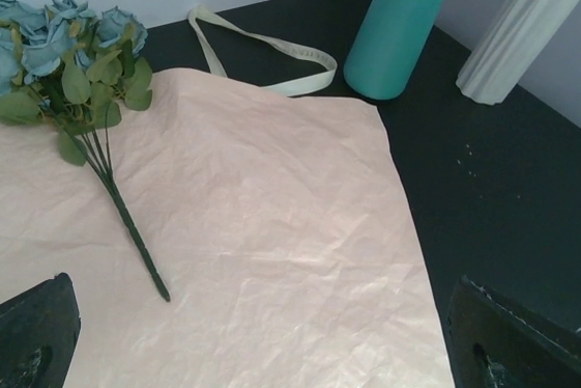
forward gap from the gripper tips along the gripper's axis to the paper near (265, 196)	33.2 cm.
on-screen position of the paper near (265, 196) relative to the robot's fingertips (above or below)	Above.
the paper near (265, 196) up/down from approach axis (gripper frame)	16.5 cm down.
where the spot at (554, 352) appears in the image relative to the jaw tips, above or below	Below.
